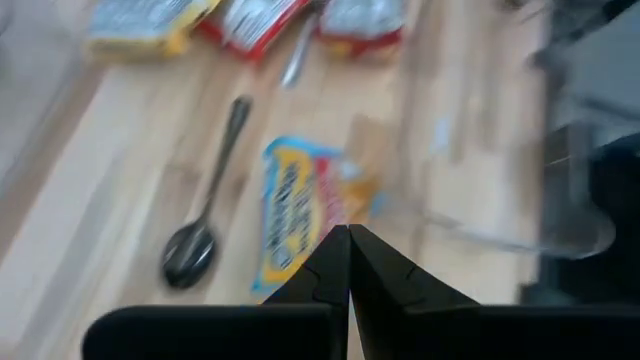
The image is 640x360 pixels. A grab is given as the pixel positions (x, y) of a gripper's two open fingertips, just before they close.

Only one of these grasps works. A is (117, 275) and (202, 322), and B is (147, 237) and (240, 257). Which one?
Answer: B

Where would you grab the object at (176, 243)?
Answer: [[158, 251], [226, 257]]

